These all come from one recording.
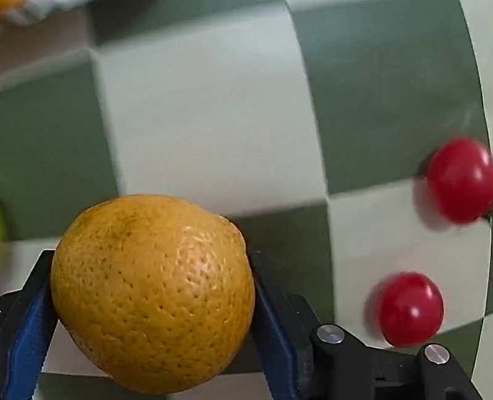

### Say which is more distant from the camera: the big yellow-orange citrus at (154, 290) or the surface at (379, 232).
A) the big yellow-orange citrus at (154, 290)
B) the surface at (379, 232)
B

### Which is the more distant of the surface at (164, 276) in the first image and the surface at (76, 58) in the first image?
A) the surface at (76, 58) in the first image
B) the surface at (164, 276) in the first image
A

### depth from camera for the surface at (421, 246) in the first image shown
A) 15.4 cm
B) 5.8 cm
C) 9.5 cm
A

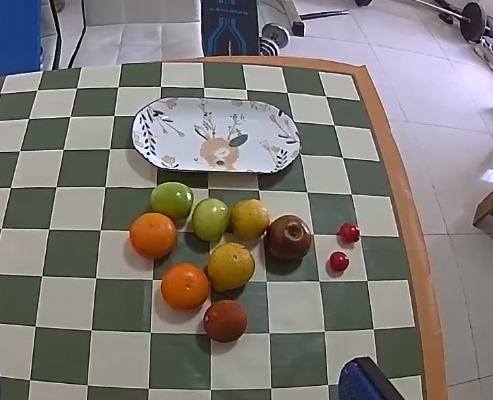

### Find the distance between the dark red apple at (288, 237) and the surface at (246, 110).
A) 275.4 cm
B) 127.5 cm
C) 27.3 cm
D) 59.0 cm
C

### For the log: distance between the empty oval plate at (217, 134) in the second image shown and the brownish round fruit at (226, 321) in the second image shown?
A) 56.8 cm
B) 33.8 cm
B

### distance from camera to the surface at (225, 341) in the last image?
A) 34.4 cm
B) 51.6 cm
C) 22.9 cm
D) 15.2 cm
B

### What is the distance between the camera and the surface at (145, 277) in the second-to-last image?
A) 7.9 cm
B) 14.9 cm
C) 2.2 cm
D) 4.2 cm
A

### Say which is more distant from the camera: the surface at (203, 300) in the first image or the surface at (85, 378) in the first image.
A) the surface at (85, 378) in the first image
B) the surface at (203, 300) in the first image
A

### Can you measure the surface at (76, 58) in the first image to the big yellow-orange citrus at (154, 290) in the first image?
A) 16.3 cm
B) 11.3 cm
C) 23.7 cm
B

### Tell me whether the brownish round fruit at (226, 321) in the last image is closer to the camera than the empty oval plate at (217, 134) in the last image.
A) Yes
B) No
A

